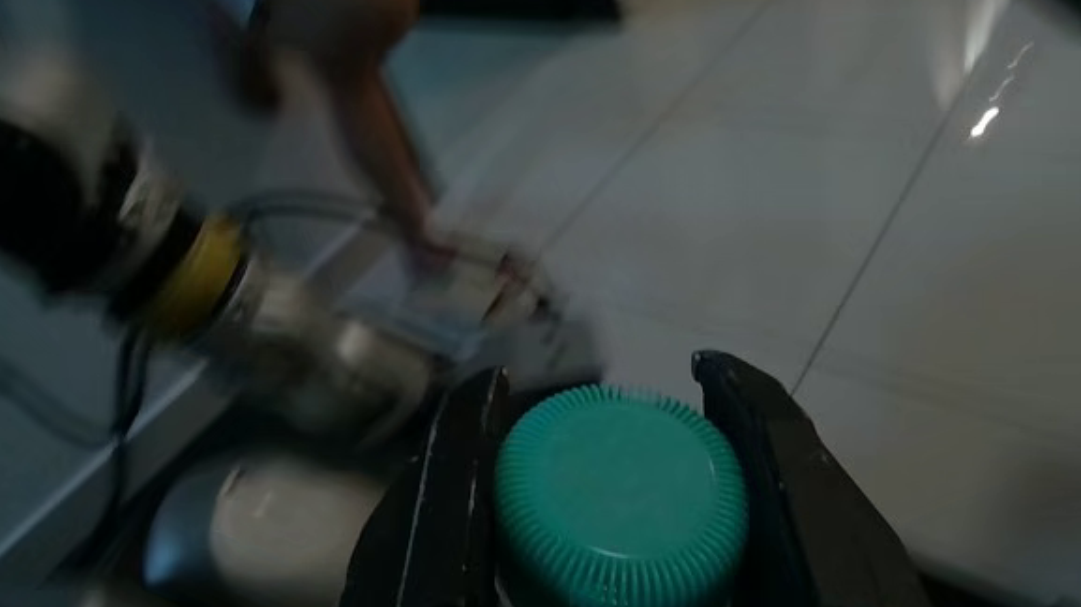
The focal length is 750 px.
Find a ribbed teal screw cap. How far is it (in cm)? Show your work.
Position in the image: (621, 495)
Edge pixels: (499, 526), (746, 526)
Span in the image = 746 - 499 = 247 px
True span ≈ 2.5 cm
Depth = focal length · true span / span in the image = 750 · 2.5 / 247 = 7.6 cm
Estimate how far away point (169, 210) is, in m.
0.339
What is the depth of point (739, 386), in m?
0.089
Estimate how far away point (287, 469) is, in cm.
38.2
